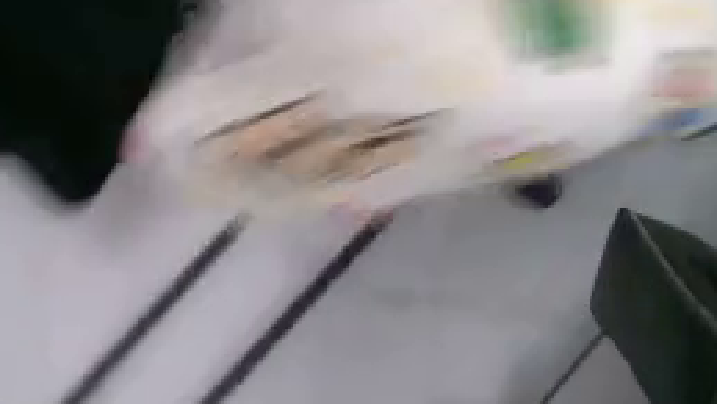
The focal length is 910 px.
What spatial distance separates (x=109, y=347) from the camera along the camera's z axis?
45.48 inches

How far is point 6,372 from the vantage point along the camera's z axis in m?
1.17

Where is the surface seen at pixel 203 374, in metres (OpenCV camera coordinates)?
(-0.197, 0.220, 1.117)

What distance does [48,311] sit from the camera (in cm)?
119.7

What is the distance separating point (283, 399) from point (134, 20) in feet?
1.98

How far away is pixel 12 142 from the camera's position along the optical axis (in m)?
0.73

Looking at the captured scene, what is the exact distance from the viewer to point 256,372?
1108 millimetres

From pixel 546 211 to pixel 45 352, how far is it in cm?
67.3

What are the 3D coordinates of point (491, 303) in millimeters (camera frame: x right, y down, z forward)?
(151, 120, 1097)

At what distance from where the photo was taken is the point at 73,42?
2.025 ft

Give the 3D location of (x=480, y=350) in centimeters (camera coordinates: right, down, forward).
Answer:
(13.6, 17.3, 107.4)

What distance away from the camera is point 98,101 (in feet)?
2.28

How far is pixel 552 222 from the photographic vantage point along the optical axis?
112.5 centimetres

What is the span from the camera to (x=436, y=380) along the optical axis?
3.504 ft
